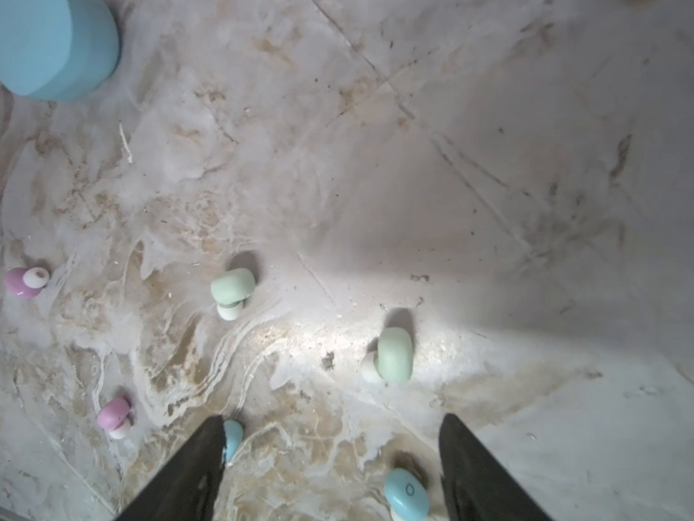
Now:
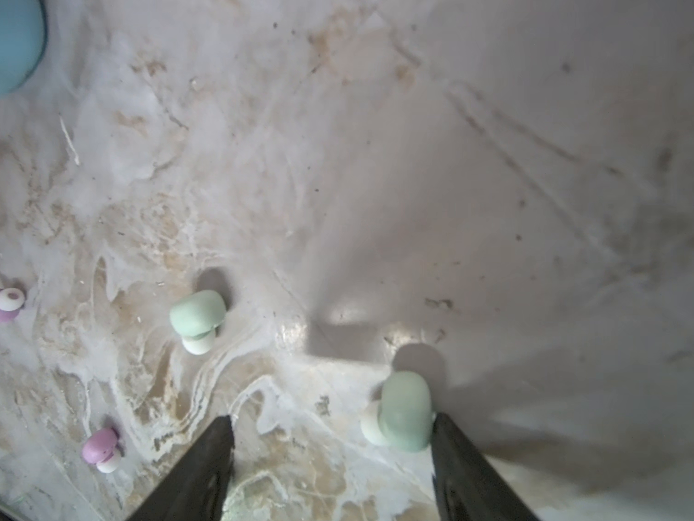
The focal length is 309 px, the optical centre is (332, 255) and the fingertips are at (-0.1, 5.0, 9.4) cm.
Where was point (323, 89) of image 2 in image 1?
[347, 126]
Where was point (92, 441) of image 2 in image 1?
[107, 408]
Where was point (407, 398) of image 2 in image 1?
[396, 348]
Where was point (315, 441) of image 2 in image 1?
[319, 391]
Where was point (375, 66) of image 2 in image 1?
[384, 116]
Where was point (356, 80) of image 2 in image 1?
[371, 123]
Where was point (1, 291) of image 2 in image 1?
[28, 269]
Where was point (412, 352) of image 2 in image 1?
[400, 314]
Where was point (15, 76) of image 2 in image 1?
[88, 88]
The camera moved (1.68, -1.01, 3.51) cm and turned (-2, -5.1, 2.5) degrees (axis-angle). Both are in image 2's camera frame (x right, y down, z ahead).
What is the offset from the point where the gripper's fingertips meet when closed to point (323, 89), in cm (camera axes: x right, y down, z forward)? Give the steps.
Match in image 1: (347, 126)
Lens distortion: small
Corrected for the turn = (347, 126) rotated by (2, 5.1, -2.5) degrees = (369, 111)
Disparity in x = 369 - 323 = 46 px
Pixels from centre = 369 - 332 = 37 px
Depth = (focal length · move right - pixels from centre · move ahead) / disparity = (309 · 1.68 - 37 · 3.51) / 46 = (519.12 - 129.87) / 46 = 389.25 / 46 = 8.5 cm
Right of the camera ≈ -0.2 cm
Down from the camera ≈ -4.3 cm
From the fingertips = (right, down, depth) - fingertips = (-0.2, -4.3, 8.5) - (-0.1, 5.0, 9.4) = (-0.1, -9.3, -0.9) cm
Between the fingers? no
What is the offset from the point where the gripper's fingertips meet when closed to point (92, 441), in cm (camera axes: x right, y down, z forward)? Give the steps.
Match in image 1: (107, 408)
Lens distortion: small
Corrected for the turn = (107, 408) rotated by (2, 5.1, -2.5) degrees = (156, 395)
Disparity in x = 156 - 92 = 64 px
Pixels from centre = 156 - 332 = -176 px
Depth = (focal length · move right - pixels from centre · move ahead) / disparity = (309 · 1.68 - (-176) · 3.51) / 64 = (519.12 - (-617.76)) / 64 = 1136.88 / 64 = 17.8 cm
Right of the camera ≈ -13.9 cm
Down from the camera ≈ 10.0 cm
From the fingertips = (right, down, depth) - fingertips = (-13.9, 10.0, 17.8) - (-0.1, 5.0, 9.4) = (-13.8, 5.0, 8.4) cm
Between the fingers? no
